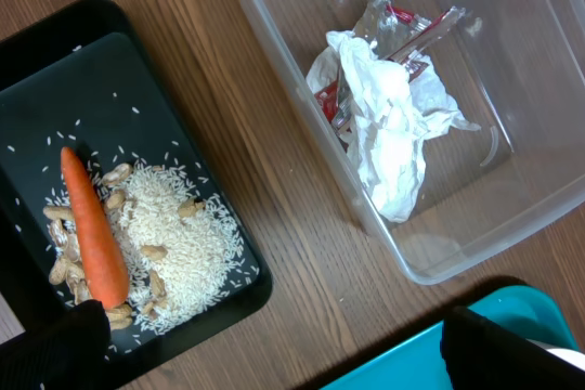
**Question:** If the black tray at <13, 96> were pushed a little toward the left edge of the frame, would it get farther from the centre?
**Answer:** Yes.

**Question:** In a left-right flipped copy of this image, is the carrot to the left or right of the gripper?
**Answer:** Right.

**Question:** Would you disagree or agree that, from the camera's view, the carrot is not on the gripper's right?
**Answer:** Agree.

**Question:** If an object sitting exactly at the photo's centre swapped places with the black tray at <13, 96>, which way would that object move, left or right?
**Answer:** Left.

